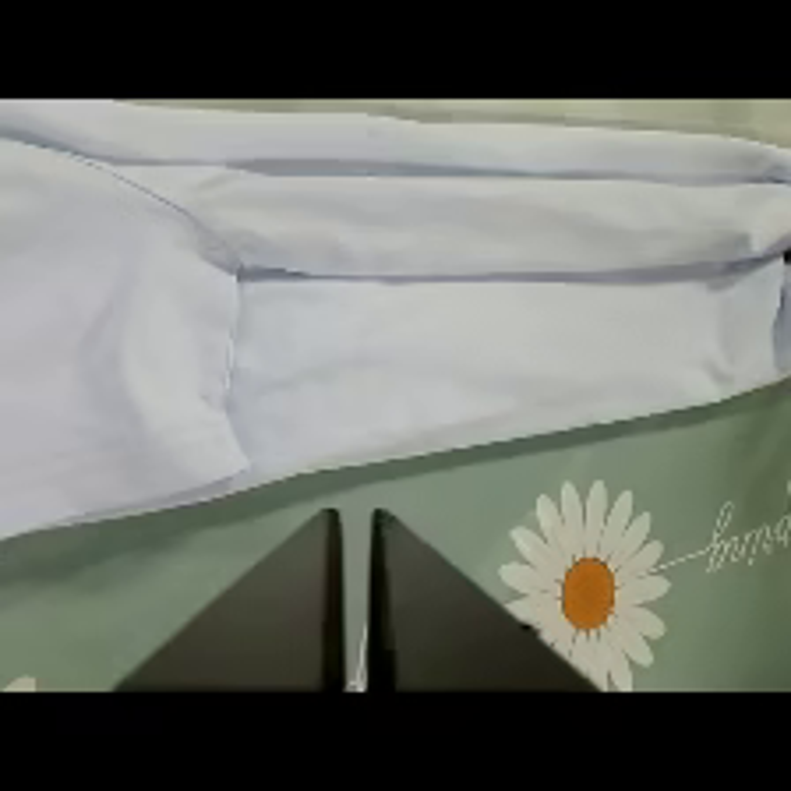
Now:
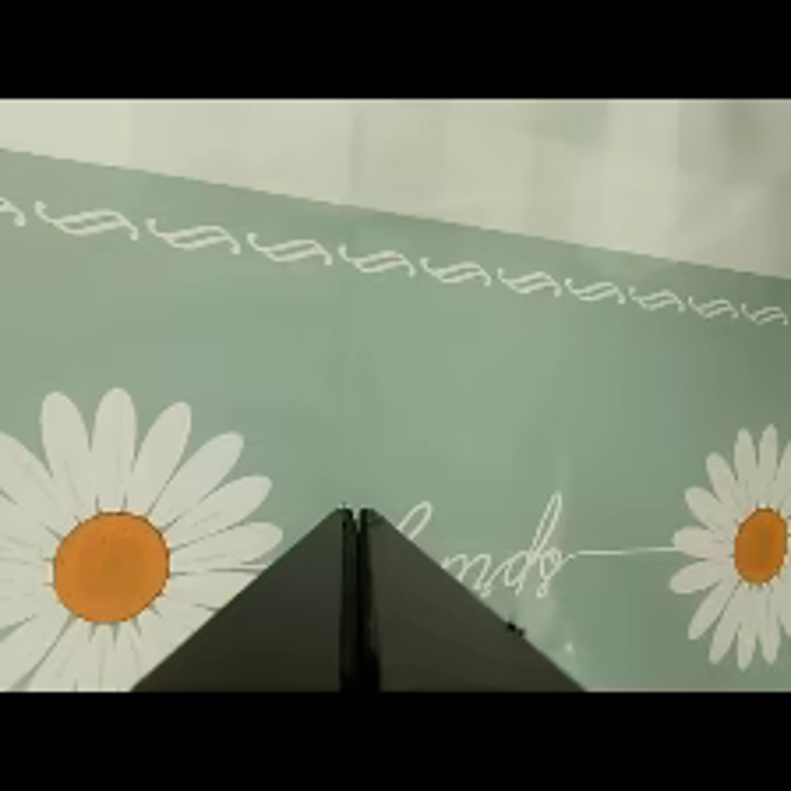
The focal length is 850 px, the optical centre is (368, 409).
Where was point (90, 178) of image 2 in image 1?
out of view
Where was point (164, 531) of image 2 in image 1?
out of view
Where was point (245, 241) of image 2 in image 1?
out of view
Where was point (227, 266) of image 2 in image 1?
out of view
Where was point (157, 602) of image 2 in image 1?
out of view
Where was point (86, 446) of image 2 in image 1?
out of view
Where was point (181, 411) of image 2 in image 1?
out of view
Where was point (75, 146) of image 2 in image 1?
out of view
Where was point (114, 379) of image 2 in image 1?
out of view
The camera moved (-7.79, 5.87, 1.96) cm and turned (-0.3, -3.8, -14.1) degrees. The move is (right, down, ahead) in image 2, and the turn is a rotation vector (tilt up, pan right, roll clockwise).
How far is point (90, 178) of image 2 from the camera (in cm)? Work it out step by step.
Match in image 1: out of view, so can't triangulate
Depth by eye ≈ 27.4 cm
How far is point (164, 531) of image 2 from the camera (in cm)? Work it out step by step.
Match in image 1: out of view, so can't triangulate
Depth by eye ≈ 29.2 cm
